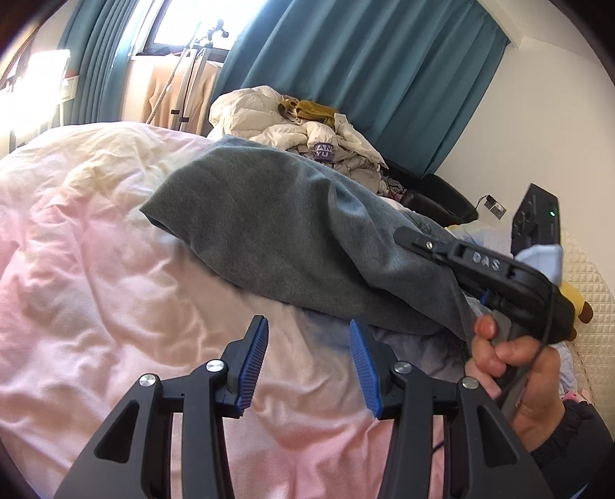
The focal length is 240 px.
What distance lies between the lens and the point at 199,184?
195 millimetres

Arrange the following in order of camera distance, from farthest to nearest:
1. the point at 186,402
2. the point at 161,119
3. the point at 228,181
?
the point at 161,119 → the point at 228,181 → the point at 186,402

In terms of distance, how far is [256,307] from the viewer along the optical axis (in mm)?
228

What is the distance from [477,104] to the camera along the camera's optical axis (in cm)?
118.7

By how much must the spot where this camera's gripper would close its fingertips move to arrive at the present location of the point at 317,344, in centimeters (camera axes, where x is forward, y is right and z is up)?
(9.3, 1.1, -4.8)

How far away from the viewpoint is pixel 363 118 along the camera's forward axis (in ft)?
4.25

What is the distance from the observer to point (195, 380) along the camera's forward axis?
0.07 m

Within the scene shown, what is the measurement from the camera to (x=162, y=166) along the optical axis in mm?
298

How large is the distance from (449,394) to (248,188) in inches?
8.40

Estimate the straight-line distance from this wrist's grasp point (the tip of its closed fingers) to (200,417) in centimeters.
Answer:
8.3

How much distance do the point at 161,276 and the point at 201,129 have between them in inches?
51.45

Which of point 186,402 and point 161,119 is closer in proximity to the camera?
point 186,402

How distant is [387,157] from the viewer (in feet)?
5.06

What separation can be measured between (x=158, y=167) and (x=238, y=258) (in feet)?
0.76

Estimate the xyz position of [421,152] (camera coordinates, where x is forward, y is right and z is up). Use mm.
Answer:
(1537, 897, 858)

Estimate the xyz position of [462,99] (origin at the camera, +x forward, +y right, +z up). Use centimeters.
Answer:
(118.9, 121.0, 125.7)

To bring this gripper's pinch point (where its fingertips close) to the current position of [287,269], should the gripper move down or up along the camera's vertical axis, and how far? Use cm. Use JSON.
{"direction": "up", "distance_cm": 2.8}

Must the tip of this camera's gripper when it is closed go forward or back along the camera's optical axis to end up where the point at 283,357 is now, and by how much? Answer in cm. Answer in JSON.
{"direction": "forward", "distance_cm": 6.6}

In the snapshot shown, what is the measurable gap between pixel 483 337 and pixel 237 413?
17.5 centimetres

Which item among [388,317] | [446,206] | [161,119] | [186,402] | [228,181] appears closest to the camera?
[186,402]

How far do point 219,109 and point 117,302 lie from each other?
3.219ft

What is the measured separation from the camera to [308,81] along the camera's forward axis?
1.08 metres

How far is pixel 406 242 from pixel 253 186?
146 mm

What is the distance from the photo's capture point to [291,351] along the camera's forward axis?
205 millimetres

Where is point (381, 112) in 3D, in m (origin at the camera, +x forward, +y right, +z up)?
(1.259, 0.485, 0.981)

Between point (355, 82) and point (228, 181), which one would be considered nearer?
point (228, 181)

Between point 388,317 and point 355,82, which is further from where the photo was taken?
point 355,82
